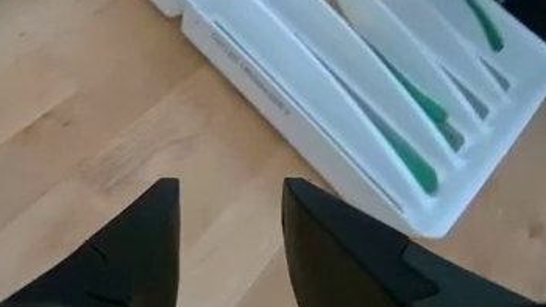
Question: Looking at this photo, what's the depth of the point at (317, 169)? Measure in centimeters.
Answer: Looks like 40.4 centimeters.

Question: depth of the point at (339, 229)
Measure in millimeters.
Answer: Somewhere near 84 millimeters.

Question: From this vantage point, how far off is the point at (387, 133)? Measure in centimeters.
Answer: It's about 46.5 centimeters away.

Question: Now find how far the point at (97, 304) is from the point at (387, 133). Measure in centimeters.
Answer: Estimated: 42.7 centimeters.

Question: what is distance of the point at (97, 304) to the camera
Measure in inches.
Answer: 2.2 inches from the camera.

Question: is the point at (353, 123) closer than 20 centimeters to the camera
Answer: Nope

